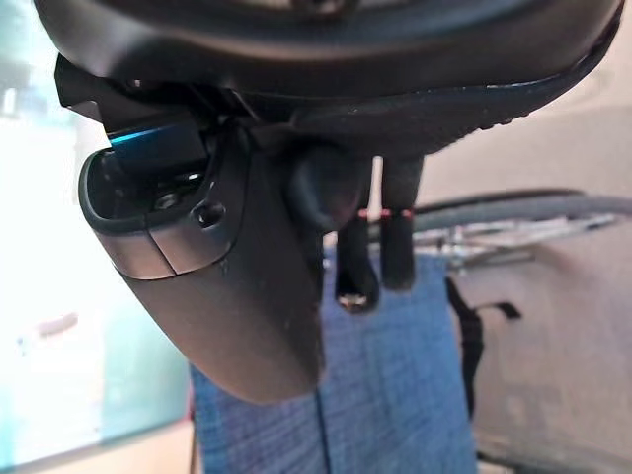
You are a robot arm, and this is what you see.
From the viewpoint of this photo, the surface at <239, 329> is 71 millimeters away.
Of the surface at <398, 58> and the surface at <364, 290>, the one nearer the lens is the surface at <398, 58>.
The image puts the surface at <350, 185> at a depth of 75 millimeters.
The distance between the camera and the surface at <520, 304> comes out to 699 millimeters.
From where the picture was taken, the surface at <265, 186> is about 65 millimeters away.
